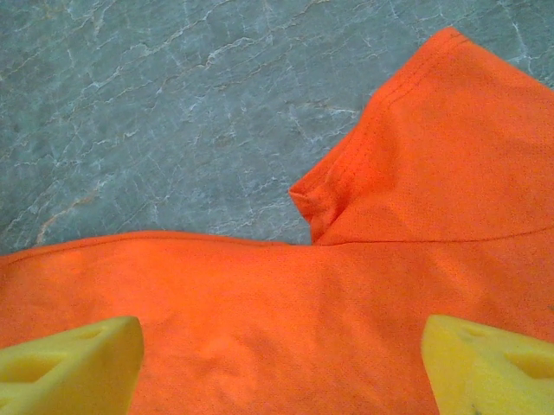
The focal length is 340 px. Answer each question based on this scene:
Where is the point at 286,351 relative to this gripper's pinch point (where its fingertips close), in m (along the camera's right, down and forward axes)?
(0.003, 0.056, 0.116)

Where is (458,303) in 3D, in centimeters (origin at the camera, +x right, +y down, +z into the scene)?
(9.6, 5.3, 18.1)

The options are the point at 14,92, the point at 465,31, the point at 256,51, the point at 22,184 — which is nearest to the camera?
the point at 465,31

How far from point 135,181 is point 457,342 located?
25.6cm

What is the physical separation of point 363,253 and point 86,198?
0.774 ft

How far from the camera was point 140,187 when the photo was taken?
0.882ft

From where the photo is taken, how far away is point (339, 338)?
0.199 meters

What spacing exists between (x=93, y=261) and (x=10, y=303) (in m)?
0.101

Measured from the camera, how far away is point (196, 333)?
22.6 centimetres

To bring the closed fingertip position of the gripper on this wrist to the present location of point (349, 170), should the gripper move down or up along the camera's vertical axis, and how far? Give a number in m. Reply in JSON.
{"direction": "up", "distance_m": 0.056}

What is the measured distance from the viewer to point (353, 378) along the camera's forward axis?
0.635 ft

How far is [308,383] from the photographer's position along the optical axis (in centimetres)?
20.2

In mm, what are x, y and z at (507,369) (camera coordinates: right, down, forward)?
(43, 31, 63)

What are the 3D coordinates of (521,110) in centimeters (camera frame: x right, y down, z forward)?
(13.2, -5.2, 18.4)

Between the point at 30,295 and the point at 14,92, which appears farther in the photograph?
the point at 14,92

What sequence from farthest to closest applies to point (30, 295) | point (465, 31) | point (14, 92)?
point (14, 92) > point (30, 295) > point (465, 31)

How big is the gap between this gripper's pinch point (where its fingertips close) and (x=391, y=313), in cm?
11.7

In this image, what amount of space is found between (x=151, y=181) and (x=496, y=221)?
236 mm

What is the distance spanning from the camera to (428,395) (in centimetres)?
17.8

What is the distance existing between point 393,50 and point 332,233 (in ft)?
0.402

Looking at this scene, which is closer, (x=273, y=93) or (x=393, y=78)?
(x=393, y=78)

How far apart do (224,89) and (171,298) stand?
15.7 cm

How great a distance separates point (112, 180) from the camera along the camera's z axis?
28.0 centimetres

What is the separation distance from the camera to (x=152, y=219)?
0.260m

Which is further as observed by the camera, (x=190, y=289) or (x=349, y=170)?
(x=190, y=289)

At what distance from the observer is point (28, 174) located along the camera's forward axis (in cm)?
31.9

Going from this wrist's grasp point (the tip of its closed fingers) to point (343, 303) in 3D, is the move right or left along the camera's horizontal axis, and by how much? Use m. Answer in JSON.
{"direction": "right", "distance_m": 0.037}
